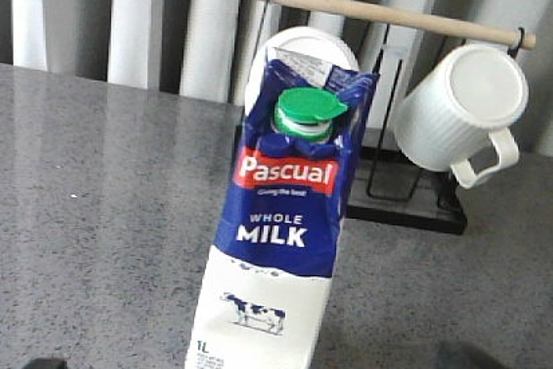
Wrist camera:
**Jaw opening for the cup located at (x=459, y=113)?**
About 11.6 cm

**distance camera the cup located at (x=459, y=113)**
About 52.6 cm

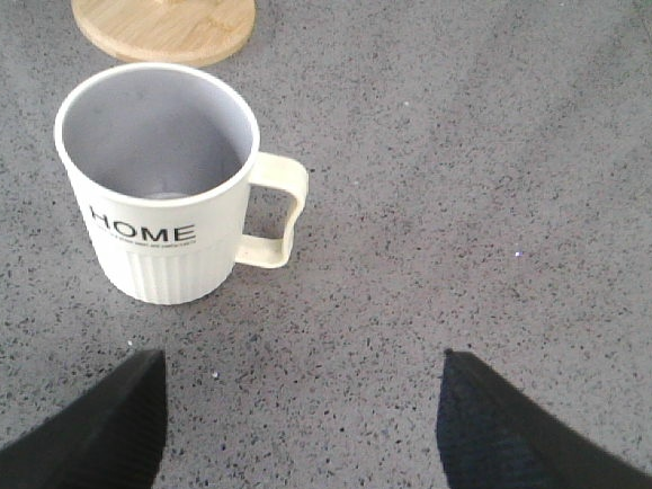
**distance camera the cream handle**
About 24.9 cm

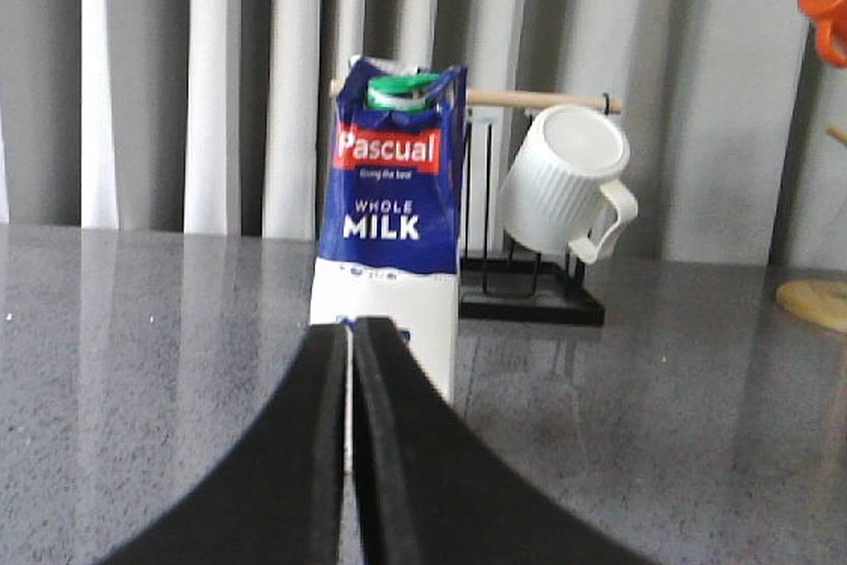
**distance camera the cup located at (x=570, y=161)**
About 55.7 cm

